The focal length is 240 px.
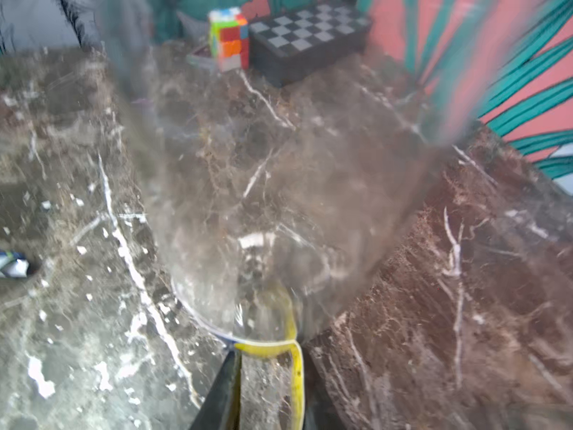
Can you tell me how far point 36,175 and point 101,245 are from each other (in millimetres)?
122

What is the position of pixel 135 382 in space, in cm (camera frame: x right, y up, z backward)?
(-10.8, -11.2, -16.0)

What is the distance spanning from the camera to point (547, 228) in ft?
0.95

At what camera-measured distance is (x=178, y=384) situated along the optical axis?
0.539ft

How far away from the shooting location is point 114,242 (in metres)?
0.21

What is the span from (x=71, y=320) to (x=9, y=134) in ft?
0.81

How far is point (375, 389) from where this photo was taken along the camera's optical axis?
183 millimetres

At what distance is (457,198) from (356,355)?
21.2cm

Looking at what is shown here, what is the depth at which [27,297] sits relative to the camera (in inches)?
6.94

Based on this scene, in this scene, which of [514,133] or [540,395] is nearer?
[540,395]

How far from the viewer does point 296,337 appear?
19.6 cm

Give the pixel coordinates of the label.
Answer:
[298, 371]

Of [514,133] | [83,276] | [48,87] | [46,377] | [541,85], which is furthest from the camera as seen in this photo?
[514,133]

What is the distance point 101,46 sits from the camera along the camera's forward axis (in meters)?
0.38

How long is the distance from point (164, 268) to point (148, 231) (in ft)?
0.14

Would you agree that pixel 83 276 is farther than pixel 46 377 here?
Yes

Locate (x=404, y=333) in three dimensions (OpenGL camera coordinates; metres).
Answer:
(0.097, -0.092, -0.208)

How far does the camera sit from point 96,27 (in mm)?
408

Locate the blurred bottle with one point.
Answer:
[259, 204]
